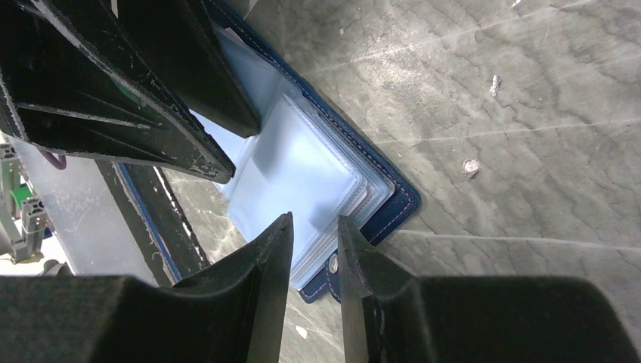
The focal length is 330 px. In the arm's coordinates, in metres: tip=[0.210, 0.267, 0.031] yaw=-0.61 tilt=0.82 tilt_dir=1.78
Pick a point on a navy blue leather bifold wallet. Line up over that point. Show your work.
Navy blue leather bifold wallet: pixel (312, 172)
Going straight down, the gripper lands at: (324, 215)
Gap right in the image: about -0.008 m
Gap up in the image: about 0.020 m
Image right, in the arm's axes = (cos(yaw), sin(yaw)) = (cos(-0.61), sin(-0.61)) = (0.820, -0.573)
Image up, in the arm's axes = (-sin(yaw), cos(yaw)) = (0.573, 0.820)
Move = gap right * image right + gap up * image up = -0.008 * (0.820, -0.573) + 0.020 * (0.573, 0.820) = (0.005, 0.021) m
New position = tip + move = (0.210, 0.267) + (0.005, 0.021) = (0.215, 0.288) m
Distance to move = sqrt(0.005^2 + 0.021^2) = 0.022 m
Lined up before moving (within 0.02 m)? 0.022 >= 0.02, so no
